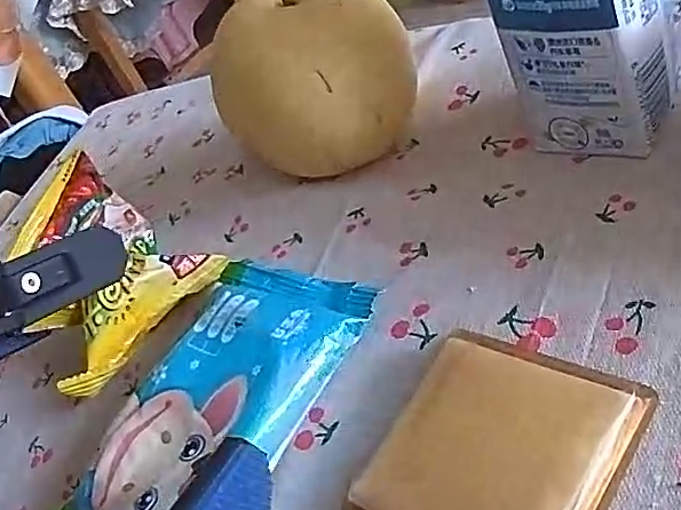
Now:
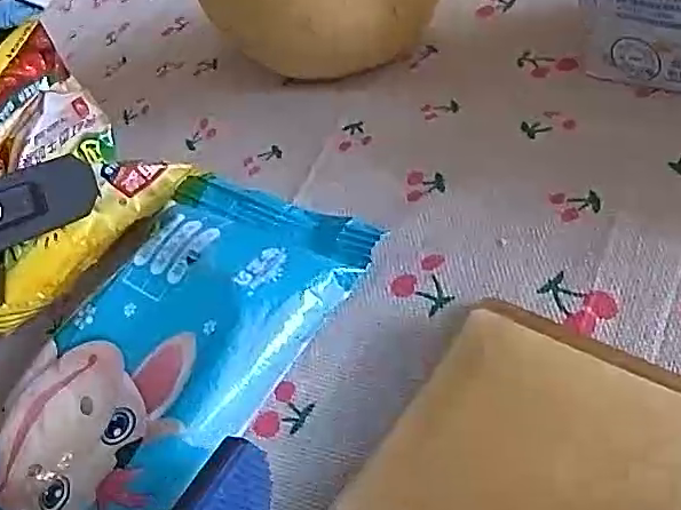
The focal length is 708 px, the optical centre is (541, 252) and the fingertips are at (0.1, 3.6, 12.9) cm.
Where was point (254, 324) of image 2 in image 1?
[288, 365]
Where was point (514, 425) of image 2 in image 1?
[477, 417]
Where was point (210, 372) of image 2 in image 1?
[258, 401]
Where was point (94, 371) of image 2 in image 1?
[170, 412]
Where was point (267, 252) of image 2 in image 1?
[295, 312]
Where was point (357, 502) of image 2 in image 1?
[370, 485]
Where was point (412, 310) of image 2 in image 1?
[406, 346]
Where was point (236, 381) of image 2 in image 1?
[277, 407]
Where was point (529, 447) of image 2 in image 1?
[488, 432]
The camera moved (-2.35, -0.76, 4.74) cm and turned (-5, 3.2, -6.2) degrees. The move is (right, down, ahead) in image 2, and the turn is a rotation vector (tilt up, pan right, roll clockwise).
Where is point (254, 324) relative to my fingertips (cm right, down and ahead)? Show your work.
In image 1: (288, 365)
Lens distortion: significant, but it mostly cancels in the depth
Corrected for the turn = (288, 365) rotated by (5, -3.2, 6.2) degrees = (237, 274)
Disparity in y = 274 - 324 = -50 px
Pixels from centre = 274 - 252 = 22 px
Depth = (focal length · move down - pixels from centre · move ahead) / disparity = (708 · (-0.76) - 22 · 4.74) / (-50) = (-538.08 - 104.28) / (-50) = -642.36 / (-50) = 12.8 cm
Right of the camera ≈ -5.5 cm
Down from the camera ≈ 1.4 cm
Offset = (right, down, depth) - fingertips = (-5.5, 1.4, 12.8) - (0.1, 3.6, 12.9) = (-5.6, -2.2, -0.1) cm
Would closing now pinch that exact spot? no
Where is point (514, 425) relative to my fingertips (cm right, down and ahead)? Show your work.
In image 1: (477, 417)
Lens distortion: small
Corrected for the turn = (477, 417) rotated by (5, -3.2, 6.2) degrees = (424, 344)
Disparity in x = 424 - 514 = -90 px
Pixels from centre = 424 - 541 = -117 px
Depth = (focal length · move right - pixels from centre · move ahead) / disparity = (708 · (-2.35) - (-117) · 4.74) / (-90) = (-1663.8 - (-554.58)) / (-90) = -1109.22 / (-90) = 12.3 cm
Right of the camera = (x - centre x) · depth / focal length = (514 - 541) · 12.3 / 708 = -0.5 cm
Down from the camera = (y - centre y) · depth / focal length = (425 - 252) · 12.3 / 708 = 3.0 cm
Offset = (right, down, depth) - fingertips = (-0.5, 3.0, 12.3) - (0.1, 3.6, 12.9) = (-0.6, -0.6, -0.6) cm
Would closing now pinch that exact spot? yes
